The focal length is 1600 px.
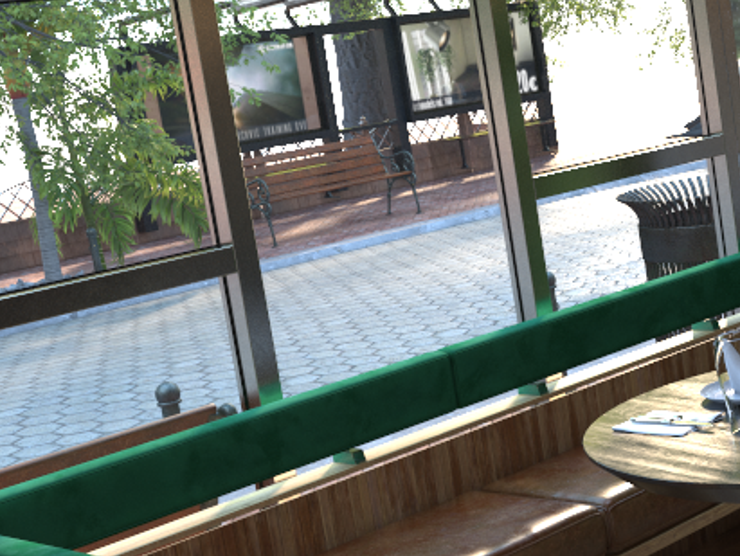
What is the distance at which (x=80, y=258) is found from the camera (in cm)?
384

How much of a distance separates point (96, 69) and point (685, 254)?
213cm

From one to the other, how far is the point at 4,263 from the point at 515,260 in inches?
60.5

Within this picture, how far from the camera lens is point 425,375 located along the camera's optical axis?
4.21 metres

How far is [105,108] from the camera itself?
3.88 meters

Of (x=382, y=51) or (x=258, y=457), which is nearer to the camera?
(x=258, y=457)

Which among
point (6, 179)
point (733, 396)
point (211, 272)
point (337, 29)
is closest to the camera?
point (733, 396)

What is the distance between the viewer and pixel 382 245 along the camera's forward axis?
4.39 m

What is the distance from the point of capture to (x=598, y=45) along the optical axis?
491 centimetres

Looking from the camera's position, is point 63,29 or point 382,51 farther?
point 382,51

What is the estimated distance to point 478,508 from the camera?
409cm

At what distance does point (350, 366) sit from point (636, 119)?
1346 mm

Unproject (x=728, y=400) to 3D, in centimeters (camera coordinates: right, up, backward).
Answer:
(73, -25, -322)

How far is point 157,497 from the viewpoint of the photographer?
373 centimetres

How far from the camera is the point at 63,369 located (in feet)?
12.5

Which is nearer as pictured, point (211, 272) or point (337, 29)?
point (211, 272)

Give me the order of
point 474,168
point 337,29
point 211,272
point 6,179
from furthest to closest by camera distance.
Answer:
1. point 474,168
2. point 337,29
3. point 211,272
4. point 6,179

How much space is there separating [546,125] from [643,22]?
22.3 inches

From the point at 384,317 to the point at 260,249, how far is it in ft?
1.43

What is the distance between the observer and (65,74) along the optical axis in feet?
12.5

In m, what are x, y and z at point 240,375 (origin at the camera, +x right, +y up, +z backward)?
(-0.31, -0.24, -4.11)

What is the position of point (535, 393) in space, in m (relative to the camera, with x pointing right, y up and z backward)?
(0.46, -0.32, -4.51)

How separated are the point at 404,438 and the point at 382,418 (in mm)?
188
